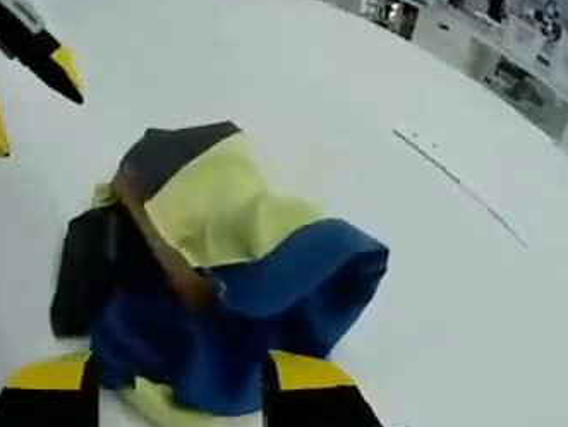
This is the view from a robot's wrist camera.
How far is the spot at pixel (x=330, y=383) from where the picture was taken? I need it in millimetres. 87
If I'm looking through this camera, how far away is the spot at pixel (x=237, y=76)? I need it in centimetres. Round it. 53
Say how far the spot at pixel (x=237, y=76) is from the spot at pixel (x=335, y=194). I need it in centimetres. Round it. 27
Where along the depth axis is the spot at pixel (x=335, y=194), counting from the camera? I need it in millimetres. 380
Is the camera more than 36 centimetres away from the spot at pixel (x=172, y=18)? Yes
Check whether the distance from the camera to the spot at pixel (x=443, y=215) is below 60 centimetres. Yes
